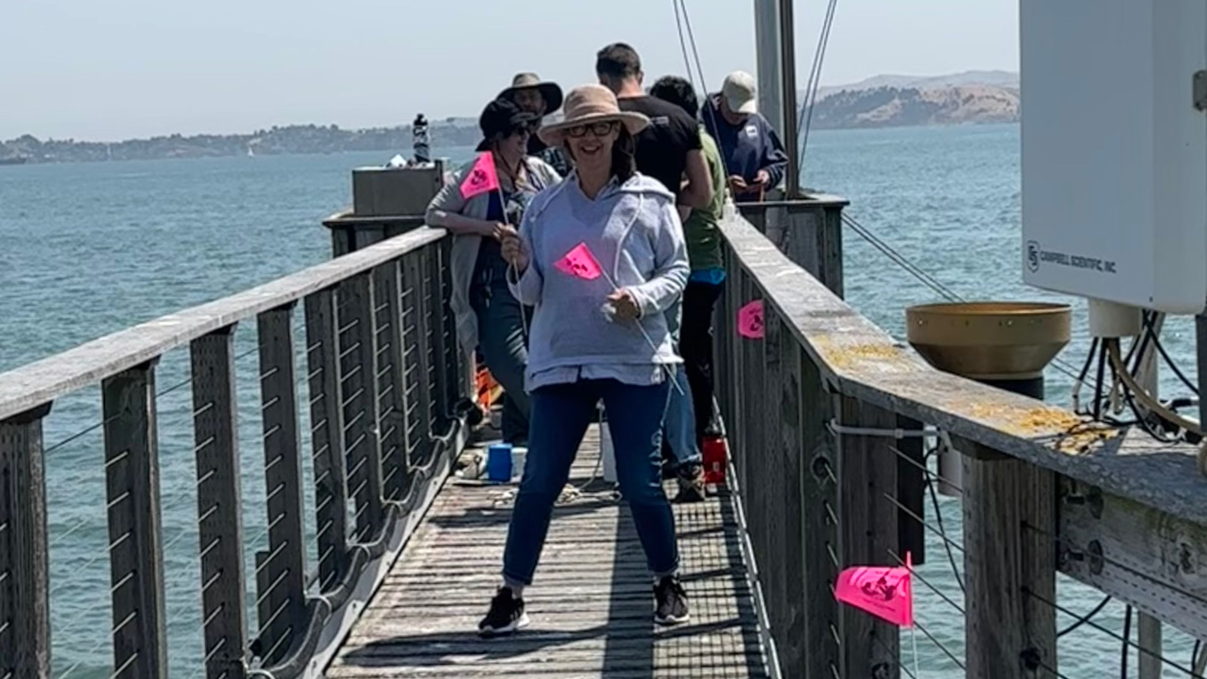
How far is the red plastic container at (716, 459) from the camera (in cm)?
753.9
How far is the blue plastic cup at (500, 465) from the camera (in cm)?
780.5
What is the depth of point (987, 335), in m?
3.324
